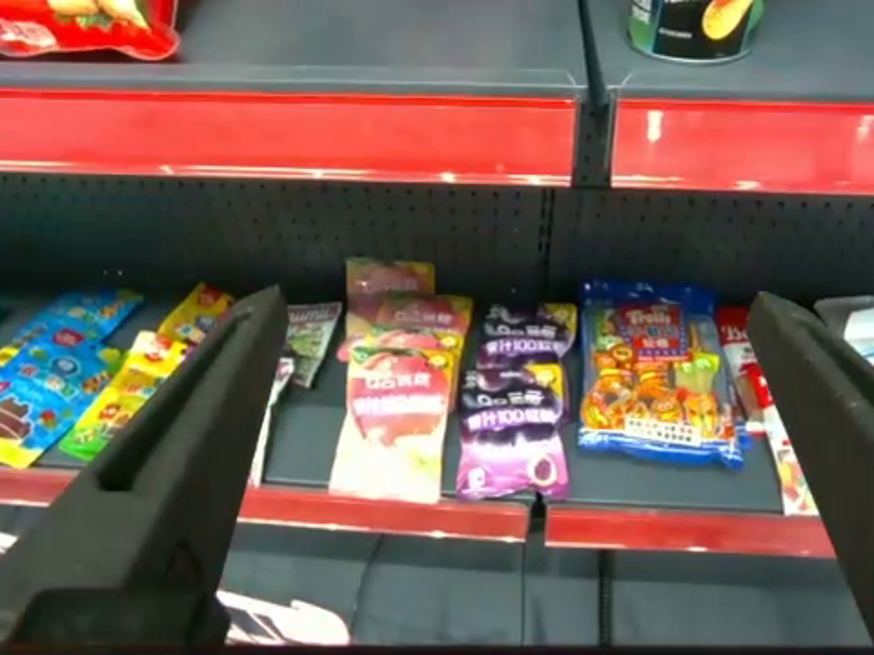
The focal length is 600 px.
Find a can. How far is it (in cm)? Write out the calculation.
Location: (681, 30)
Endpoints: (629, 31), (751, 31)
Size in pixels = 751 − 629 = 122 px
Real size ≈ 5.9 cm
Depth = focal length × real size / size in pixels = 600 × 5.9 / 122 = 29.0 cm
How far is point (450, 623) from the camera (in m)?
0.892
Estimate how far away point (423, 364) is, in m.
0.647
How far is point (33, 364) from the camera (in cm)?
70.0
